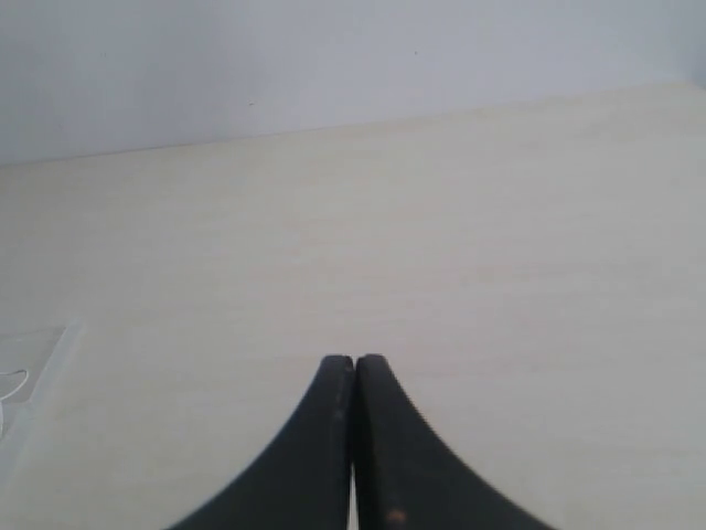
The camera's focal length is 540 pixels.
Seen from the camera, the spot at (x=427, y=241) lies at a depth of 46.4 cm.
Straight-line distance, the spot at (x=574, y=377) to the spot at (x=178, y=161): 51.9 cm.
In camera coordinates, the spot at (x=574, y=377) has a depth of 33.0 cm.
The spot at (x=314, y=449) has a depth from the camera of 7.9 cm.
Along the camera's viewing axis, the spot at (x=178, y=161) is 67.1 cm out.
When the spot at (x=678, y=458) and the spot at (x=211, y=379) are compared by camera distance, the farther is the spot at (x=211, y=379).
